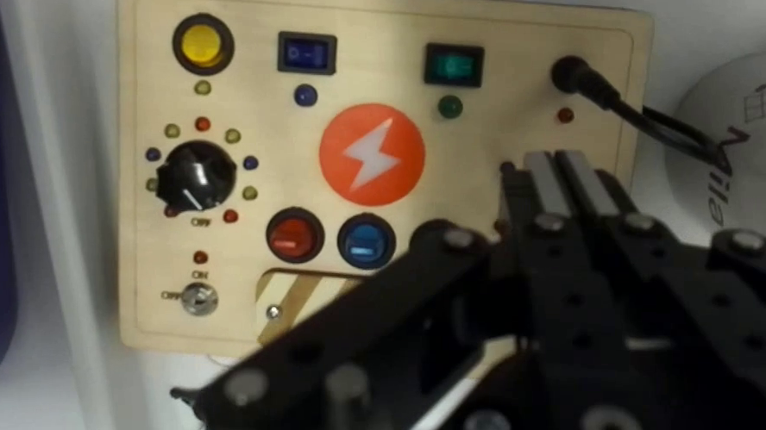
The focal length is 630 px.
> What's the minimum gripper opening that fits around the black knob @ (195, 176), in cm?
2.7 centimetres, roughly.
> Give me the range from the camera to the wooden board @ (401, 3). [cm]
Estimated at 22.5 centimetres.
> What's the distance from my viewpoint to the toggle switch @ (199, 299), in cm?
Looks like 24.9 centimetres.
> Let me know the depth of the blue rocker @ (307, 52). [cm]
Maybe 22.9 centimetres.
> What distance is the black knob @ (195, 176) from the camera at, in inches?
The depth is 9.0 inches.
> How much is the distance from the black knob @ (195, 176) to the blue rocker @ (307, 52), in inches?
2.4 inches
